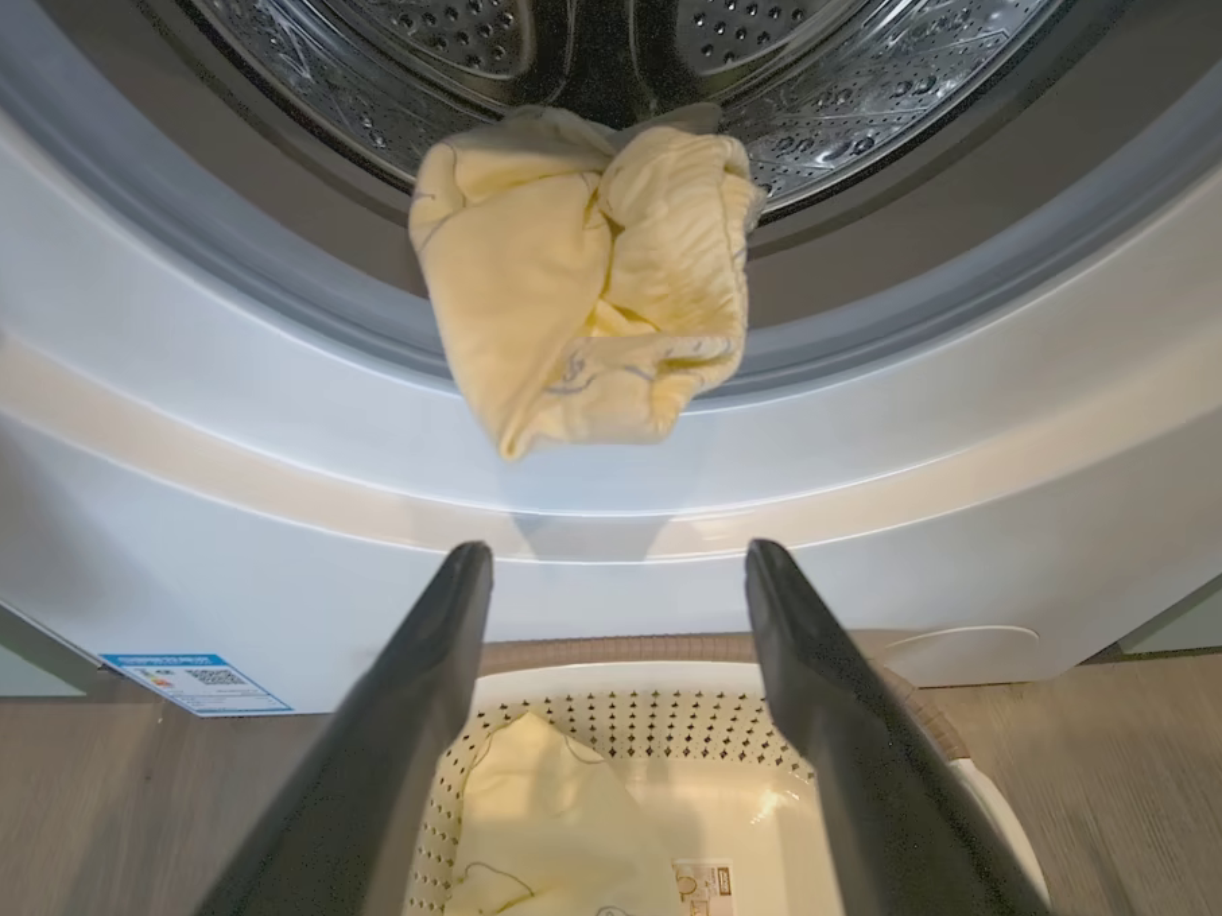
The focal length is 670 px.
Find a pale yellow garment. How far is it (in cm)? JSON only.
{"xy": [580, 222], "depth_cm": 22.2}
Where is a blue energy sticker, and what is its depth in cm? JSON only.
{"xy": [202, 683], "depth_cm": 40.3}
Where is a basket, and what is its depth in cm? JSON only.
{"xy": [646, 697], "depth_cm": 39.2}
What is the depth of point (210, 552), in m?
0.271
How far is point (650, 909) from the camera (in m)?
0.354
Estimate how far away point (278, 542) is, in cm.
26.6
